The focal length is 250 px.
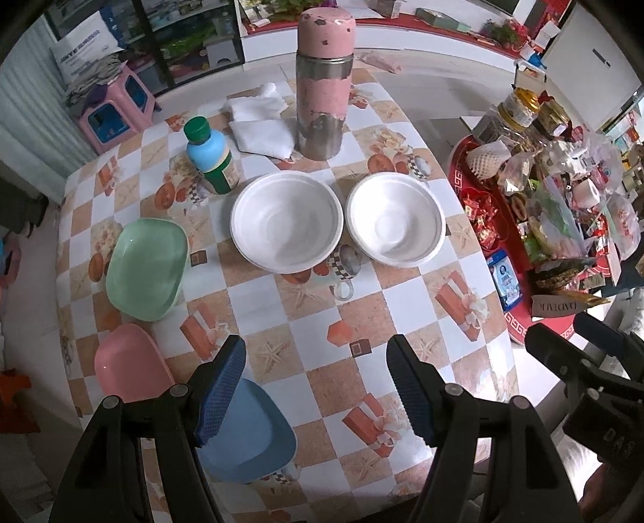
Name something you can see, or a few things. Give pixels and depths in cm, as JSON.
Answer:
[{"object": "counter", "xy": [403, 306], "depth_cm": 31.2}]

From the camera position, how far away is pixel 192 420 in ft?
0.19

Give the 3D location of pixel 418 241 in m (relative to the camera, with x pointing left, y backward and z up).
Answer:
(-0.127, -0.318, 0.027)

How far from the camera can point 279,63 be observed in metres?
1.20

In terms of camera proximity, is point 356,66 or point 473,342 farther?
point 356,66

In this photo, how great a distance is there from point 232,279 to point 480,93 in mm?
2102

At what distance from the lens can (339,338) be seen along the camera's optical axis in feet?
0.97

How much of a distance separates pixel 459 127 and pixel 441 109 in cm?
15.1

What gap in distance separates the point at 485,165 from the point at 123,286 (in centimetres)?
81.8

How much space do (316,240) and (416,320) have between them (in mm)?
165

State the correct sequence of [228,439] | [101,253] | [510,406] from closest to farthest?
[510,406] < [228,439] < [101,253]

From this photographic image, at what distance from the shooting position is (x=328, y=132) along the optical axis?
307mm

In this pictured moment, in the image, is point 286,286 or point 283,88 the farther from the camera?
point 283,88

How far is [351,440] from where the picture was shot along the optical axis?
261 mm

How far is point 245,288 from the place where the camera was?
1.005 ft

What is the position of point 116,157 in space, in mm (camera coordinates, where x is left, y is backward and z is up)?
(408, -351, 217)

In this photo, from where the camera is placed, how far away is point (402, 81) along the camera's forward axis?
1215 millimetres

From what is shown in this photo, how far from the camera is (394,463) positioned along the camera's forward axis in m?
0.25
